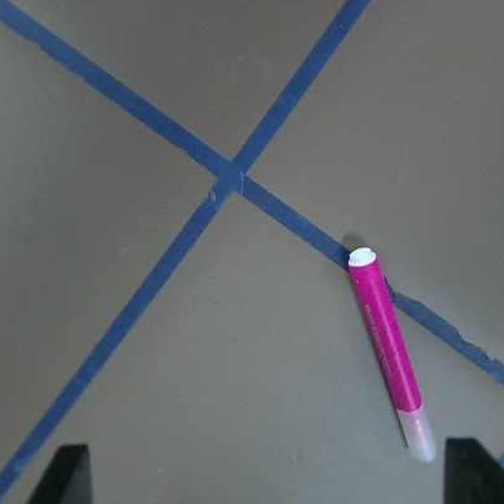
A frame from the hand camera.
the purple pen at (364, 266) alignment move from the gripper's centerline	Right: 6.2 centimetres, then up: 3.0 centimetres
gripper advance needed to reach the purple pen at (364, 266)	14.8 centimetres
